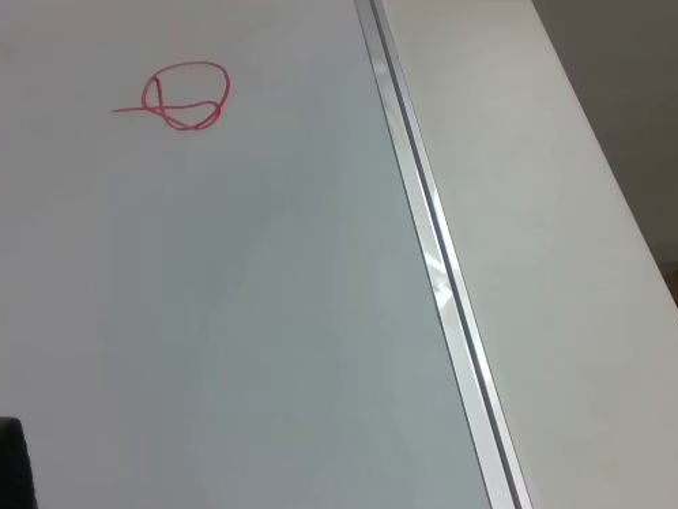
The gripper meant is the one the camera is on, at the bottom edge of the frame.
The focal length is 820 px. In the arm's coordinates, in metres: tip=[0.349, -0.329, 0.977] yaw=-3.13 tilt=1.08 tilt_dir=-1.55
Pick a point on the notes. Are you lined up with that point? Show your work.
Notes: pixel (185, 97)
Where the gripper would land, going straight down: below the image
Offset right in the image ≈ -0.112 m
Offset up in the image ≈ 0.363 m
Image right, in the arm's axes = (cos(yaw), sin(yaw)) = (cos(-3.13), sin(-3.13)) = (-1.000, -0.012)
Image up, in the arm's axes = (-sin(yaw), cos(yaw)) = (0.012, -1.000)
Move = offset right · image right + offset up · image up = -0.112 · (-1.000, -0.012) + 0.363 · (0.012, -1.000) = (0.116, -0.362) m
Target = tip + move = (0.349, -0.329) + (0.116, -0.362) = (0.465, -0.691) m
Length of the move = √(0.116² + (-0.362)²) = 0.380 m
Lined up (within 0.02 m)? 0.380 ≥ 0.02, so no
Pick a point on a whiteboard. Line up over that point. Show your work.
Whiteboard: pixel (194, 365)
Where the gripper would land, going straight down: below the image
Offset right in the image ≈ -0.086 m
Offset up in the image ≈ 0.171 m
Image right, in the arm's axes = (cos(yaw), sin(yaw)) = (cos(-3.13), sin(-3.13)) = (-1.000, -0.012)
Image up, in the arm's axes = (-sin(yaw), cos(yaw)) = (0.012, -1.000)
Move = offset right · image right + offset up · image up = -0.086 · (-1.000, -0.012) + 0.171 · (0.012, -1.000) = (0.088, -0.170) m
Target = tip + move = (0.349, -0.329) + (0.088, -0.170) = (0.437, -0.499) m
Length of the move = √(0.088² + (-0.170)²) = 0.191 m
Lined up before moving (within 0.02 m)? 0.191 ≥ 0.02, so no
